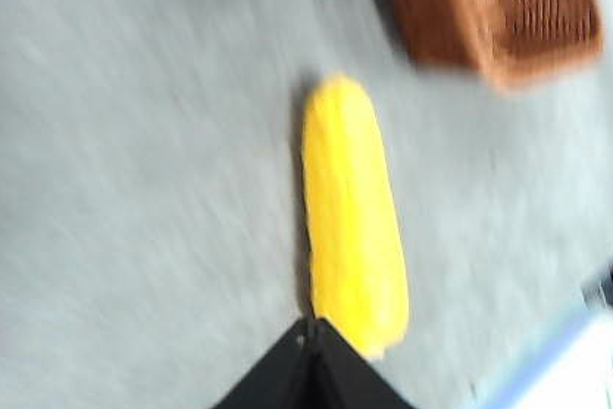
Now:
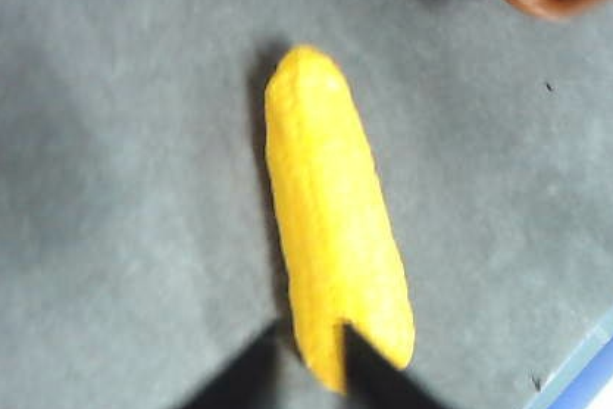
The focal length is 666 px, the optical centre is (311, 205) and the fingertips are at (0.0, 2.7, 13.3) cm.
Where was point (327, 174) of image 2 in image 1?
[357, 174]
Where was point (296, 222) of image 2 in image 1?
[328, 207]
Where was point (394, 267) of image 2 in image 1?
[397, 257]
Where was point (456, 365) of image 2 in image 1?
[418, 361]
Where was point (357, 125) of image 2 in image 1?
[380, 145]
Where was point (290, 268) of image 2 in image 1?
[315, 244]
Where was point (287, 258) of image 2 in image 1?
[313, 235]
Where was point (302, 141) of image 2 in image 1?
[340, 148]
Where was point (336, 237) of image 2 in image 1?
[360, 221]
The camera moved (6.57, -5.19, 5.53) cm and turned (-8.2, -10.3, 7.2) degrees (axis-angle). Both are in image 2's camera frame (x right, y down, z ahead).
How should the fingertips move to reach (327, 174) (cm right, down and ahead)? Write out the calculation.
Same point in image 1: (357, 174)
Lens distortion: small
With the camera's turn undone = (357, 174) rotated by (8.2, 10.3, -7.2) degrees = (471, 61)
Parallax in x = 471 - 327 = 144 px
Pixels from centre = 471 - 311 = 160 px
Depth = (focal length * move right - pixels from centre * move ahead) / parallax = (666 * 6.57 - 160 * 5.53) / 144 = (4375.62 - 884.8) / 144 = 3490.82 / 144 = 24.2 cm
Right of the camera = (x - centre x) * depth / focal length = (327 - 311) * 24.2 / 666 = 0.6 cm
Down from the camera = (y - centre y) * depth / focal length = (174 - 205) * 24.2 / 666 = -1.1 cm
From the fingertips = (right, down, depth) - fingertips = (0.6, -1.1, 24.2) - (0.0, 2.7, 13.3) = (0.6, -3.8, 10.9) cm
Between the fingers? no
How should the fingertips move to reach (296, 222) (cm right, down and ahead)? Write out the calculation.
Same point in image 1: (328, 207)
Lens distortion: small
With the camera's turn undone = (328, 207) rotated by (8.2, 10.3, -7.2) degrees = (444, 100)
Parallax in x = 444 - 296 = 148 px
Pixels from centre = 444 - 311 = 133 px
Depth = (focal length * move right - pixels from centre * move ahead) / parallax = (666 * 6.57 - 133 * 5.53) / 148 = (4375.62 - 735.49) / 148 = 3640.13 / 148 = 24.6 cm
Right of the camera = (x - centre x) * depth / focal length = (296 - 311) * 24.6 / 666 = -0.6 cm
Down from the camera = (y - centre y) * depth / focal length = (222 - 205) * 24.6 / 666 = 0.6 cm
From the fingertips = (right, down, depth) - fingertips = (-0.6, 0.6, 24.6) - (0.0, 2.7, 13.3) = (-0.6, -2.1, 11.3) cm
Between the fingers? no
